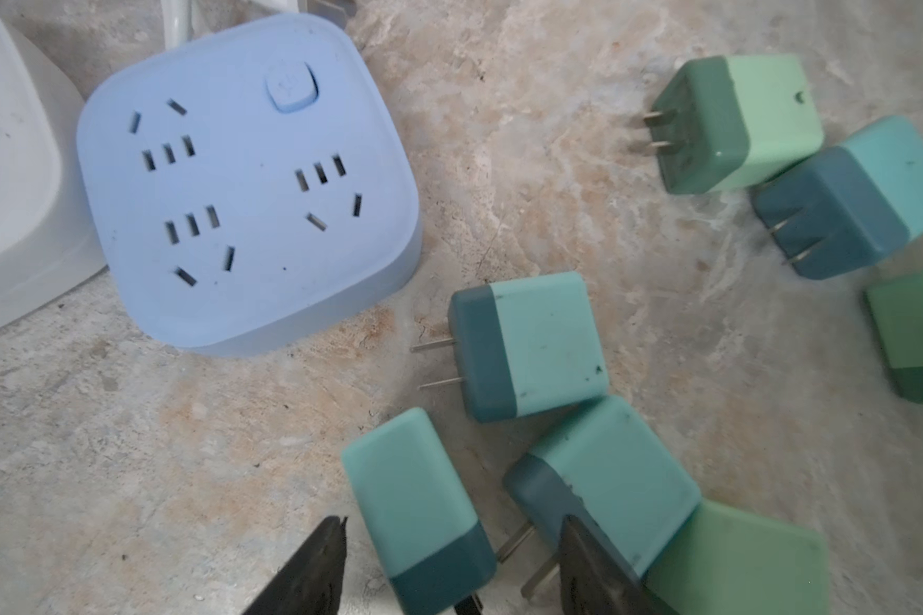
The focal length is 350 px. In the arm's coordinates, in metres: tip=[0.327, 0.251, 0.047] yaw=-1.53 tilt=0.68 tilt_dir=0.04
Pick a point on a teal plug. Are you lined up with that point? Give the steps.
Teal plug: pixel (420, 513)
Spot straight below the gripper: (438, 537)
Offset right in the picture ≈ -0.005 m
Offset up in the picture ≈ 0.007 m
Picture right, in the arm's axes = (cos(yaw), sin(yaw)) = (cos(-1.53), sin(-1.53)) = (0.041, -0.999)
Picture up, in the arm's axes = (-sin(yaw), cos(yaw)) = (0.999, 0.041)
Move = offset right × picture right + offset up × picture up = -0.005 × (0.041, -0.999) + 0.007 × (0.999, 0.041) = (0.007, 0.005) m
Goal = tip + move = (0.327, 0.251) + (0.007, 0.005) = (0.334, 0.256) m
Length of the move = √(0.007² + 0.005²) = 0.009 m
Lined up (within 0.02 m)? 0.009 < 0.02, so yes
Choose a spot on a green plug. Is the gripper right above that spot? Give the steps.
Green plug: pixel (741, 563)
Spot straight below the gripper: (438, 537)
Offset right in the picture ≈ 0.092 m
Offset up in the picture ≈ -0.010 m
Picture right, in the arm's axes = (cos(yaw), sin(yaw)) = (cos(-1.53), sin(-1.53)) = (0.041, -0.999)
Picture up, in the arm's axes = (-sin(yaw), cos(yaw)) = (0.999, 0.041)
Move = offset right × picture right + offset up × picture up = 0.092 × (0.041, -0.999) + (-0.010) × (0.999, 0.041) = (-0.006, -0.092) m
Goal = tip + move = (0.327, 0.251) + (-0.006, -0.092) = (0.321, 0.159) m
Length of the move = √((-0.006)² + (-0.092)²) = 0.092 m
Lined up (within 0.02 m)? 0.092 ≥ 0.02, so no
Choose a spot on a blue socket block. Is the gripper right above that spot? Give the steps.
Blue socket block: pixel (246, 183)
Spot straight below the gripper: (438, 537)
Offset right in the picture ≈ -0.061 m
Offset up in the picture ≈ 0.098 m
Picture right, in the arm's axes = (cos(yaw), sin(yaw)) = (cos(-1.53), sin(-1.53)) = (0.041, -0.999)
Picture up, in the arm's axes = (-sin(yaw), cos(yaw)) = (0.999, 0.041)
Move = offset right × picture right + offset up × picture up = -0.061 × (0.041, -0.999) + 0.098 × (0.999, 0.041) = (0.095, 0.065) m
Goal = tip + move = (0.327, 0.251) + (0.095, 0.065) = (0.422, 0.316) m
Length of the move = √(0.095² + 0.065²) = 0.115 m
Lined up (within 0.02 m)? 0.115 ≥ 0.02, so no
